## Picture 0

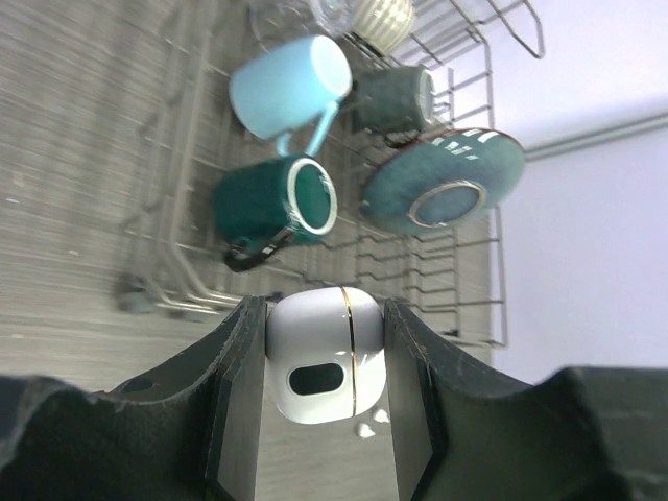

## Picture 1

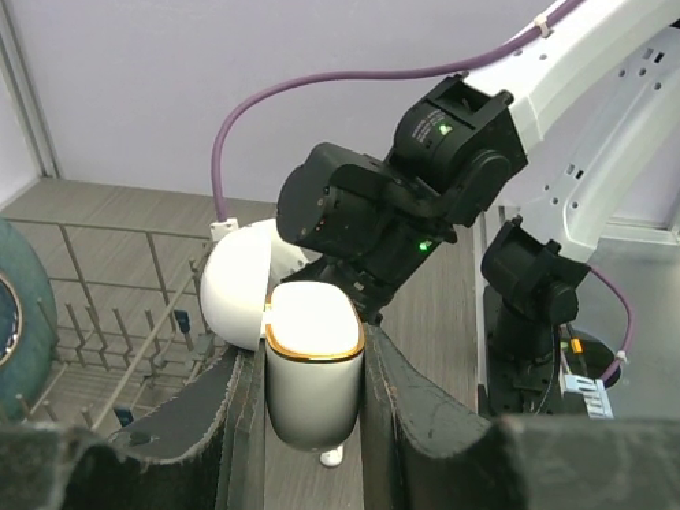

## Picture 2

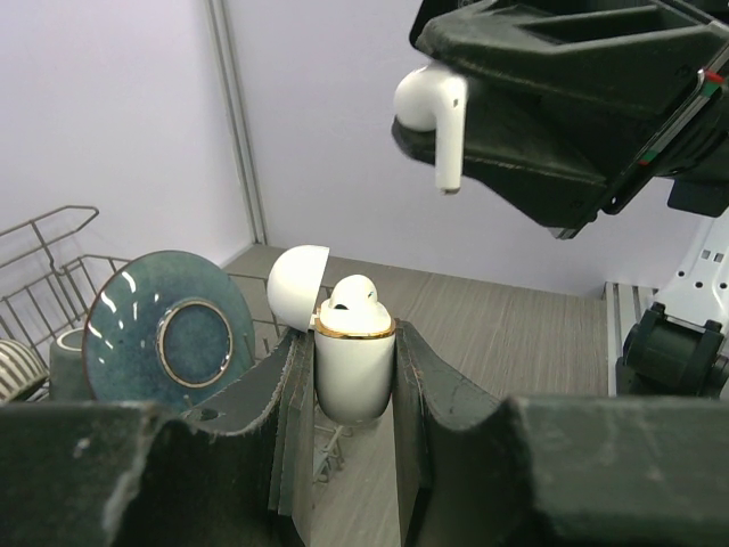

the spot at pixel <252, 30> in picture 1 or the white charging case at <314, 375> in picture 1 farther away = spot at pixel <252, 30> in picture 1
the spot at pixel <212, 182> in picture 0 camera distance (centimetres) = 43.0
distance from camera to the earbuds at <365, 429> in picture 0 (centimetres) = 55.2
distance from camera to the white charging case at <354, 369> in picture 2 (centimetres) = 11.4
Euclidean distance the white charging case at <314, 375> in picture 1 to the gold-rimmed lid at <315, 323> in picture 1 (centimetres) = 1.2
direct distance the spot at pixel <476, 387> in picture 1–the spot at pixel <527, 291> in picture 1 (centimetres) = 12.2
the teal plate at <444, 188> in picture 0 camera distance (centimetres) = 48.3
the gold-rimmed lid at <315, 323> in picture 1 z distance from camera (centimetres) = 11.7
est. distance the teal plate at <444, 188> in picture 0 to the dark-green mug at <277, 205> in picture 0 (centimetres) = 22.7
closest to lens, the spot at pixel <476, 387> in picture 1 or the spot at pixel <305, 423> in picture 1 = spot at pixel <305, 423> in picture 1
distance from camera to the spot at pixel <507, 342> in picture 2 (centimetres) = 65.1
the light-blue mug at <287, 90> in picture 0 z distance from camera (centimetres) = 38.9
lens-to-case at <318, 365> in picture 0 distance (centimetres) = 14.1
